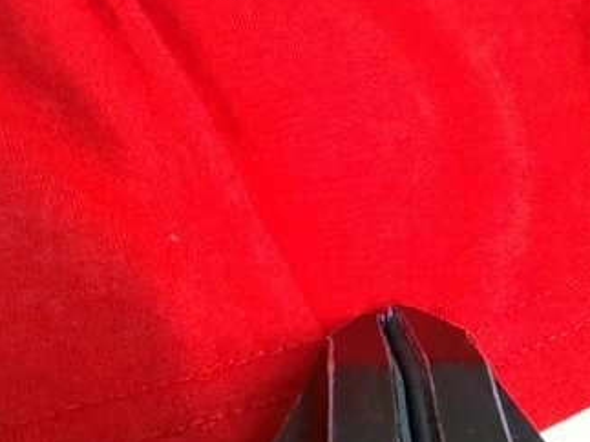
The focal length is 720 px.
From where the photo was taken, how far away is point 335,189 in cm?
9.9

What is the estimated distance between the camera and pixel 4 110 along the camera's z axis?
3.62 inches

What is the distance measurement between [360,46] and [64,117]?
41 millimetres

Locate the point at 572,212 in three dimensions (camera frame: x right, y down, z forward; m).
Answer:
(0.040, -0.001, 0.100)

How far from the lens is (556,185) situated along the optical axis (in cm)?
10.1

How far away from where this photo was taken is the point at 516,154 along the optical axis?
0.334 feet

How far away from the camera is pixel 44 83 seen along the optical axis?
0.305ft

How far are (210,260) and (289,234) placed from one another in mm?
11

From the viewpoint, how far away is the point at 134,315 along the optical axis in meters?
0.088

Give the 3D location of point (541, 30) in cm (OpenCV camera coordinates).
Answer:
(3.7, -2.9, 10.6)

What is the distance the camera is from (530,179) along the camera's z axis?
101 millimetres

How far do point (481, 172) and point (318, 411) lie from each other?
4.7 centimetres

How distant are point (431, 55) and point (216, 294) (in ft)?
0.152

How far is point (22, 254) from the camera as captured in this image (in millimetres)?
88

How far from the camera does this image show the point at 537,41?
0.106 m

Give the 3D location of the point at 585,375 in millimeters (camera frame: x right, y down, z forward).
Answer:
(40, 21, 95)
